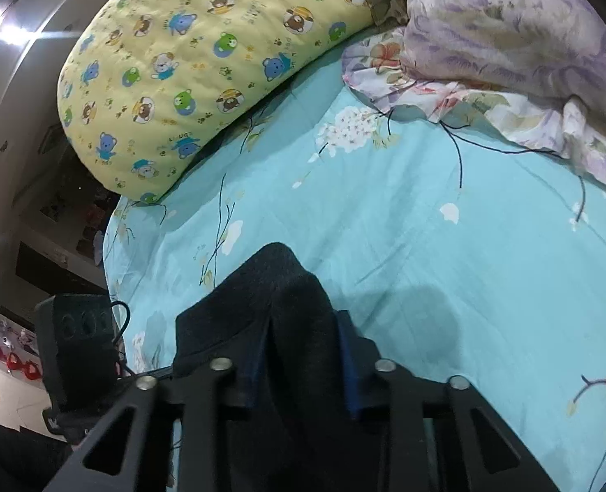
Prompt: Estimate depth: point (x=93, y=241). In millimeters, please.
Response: About 3003 mm from the camera.

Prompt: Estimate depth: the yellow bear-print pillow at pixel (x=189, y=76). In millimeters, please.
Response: About 200 mm from the camera.

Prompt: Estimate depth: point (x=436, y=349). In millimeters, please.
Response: About 97 mm from the camera.

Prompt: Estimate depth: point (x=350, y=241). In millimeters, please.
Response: About 148 mm from the camera.

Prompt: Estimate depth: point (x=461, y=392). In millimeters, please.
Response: About 61 mm from the camera.

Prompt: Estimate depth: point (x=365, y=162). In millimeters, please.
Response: About 163 mm from the camera.

